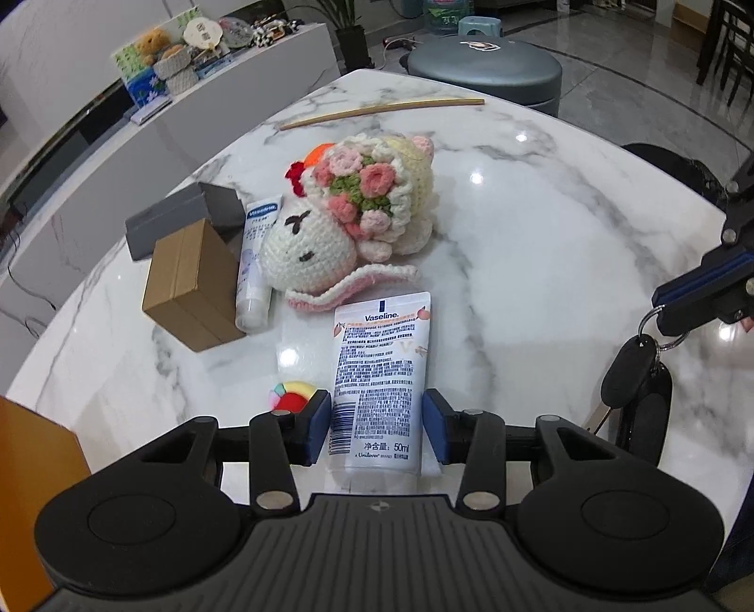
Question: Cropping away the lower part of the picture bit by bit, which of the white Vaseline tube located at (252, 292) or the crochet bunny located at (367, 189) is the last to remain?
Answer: the crochet bunny

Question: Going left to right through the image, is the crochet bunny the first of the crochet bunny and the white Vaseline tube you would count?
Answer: no

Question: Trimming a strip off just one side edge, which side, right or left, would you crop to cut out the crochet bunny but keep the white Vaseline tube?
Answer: right

